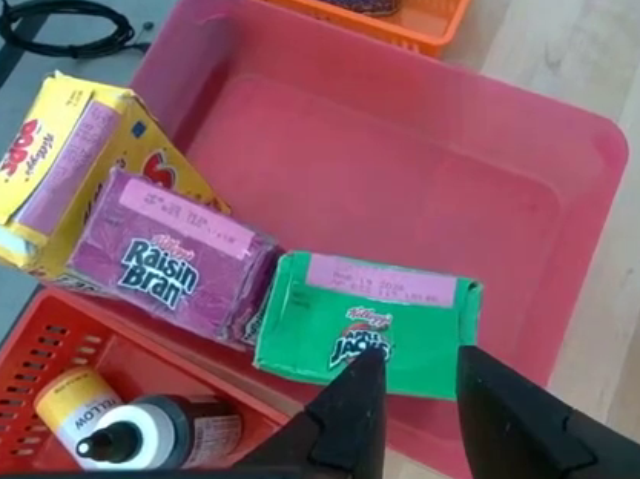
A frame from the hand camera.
Question: Is the yellow box near (46,169) sitting left or right of the fingertips?
Answer: Left.

Question: Is the yellow box near (46,169) higher or lower than the gripper's aim point in the wrist camera, and by what distance?
Answer: Up 31 millimeters.

Question: How far away from the fingertips is the red basket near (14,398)?
Answer: 245 millimeters.

Question: Does the purple Raisin Bran box near (175,260) sit on the left-hand side of the gripper in this picture? Reply YES or NO.
Answer: YES.

